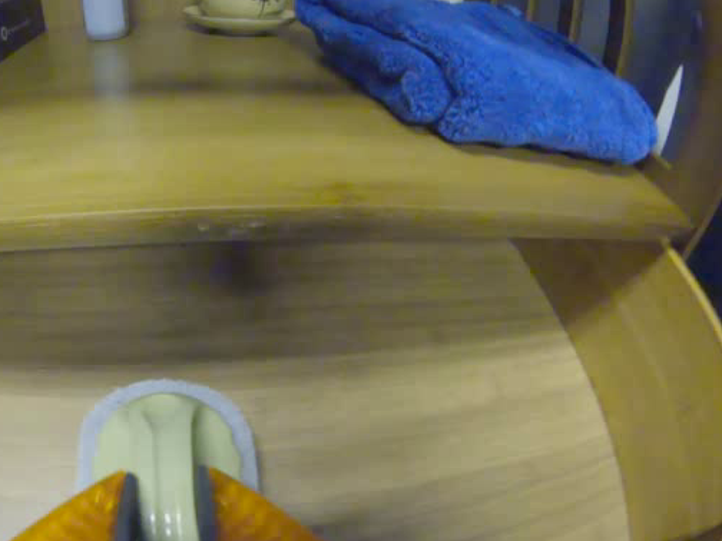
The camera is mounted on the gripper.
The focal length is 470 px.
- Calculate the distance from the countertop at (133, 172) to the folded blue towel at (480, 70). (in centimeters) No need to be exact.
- 14 cm
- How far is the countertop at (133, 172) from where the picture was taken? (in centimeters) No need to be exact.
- 14 cm
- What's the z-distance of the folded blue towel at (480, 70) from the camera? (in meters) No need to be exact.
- 0.17 m
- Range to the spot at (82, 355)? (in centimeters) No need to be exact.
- 20 cm
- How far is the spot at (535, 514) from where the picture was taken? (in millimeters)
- 204 mm
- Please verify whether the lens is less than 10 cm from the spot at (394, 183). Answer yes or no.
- no
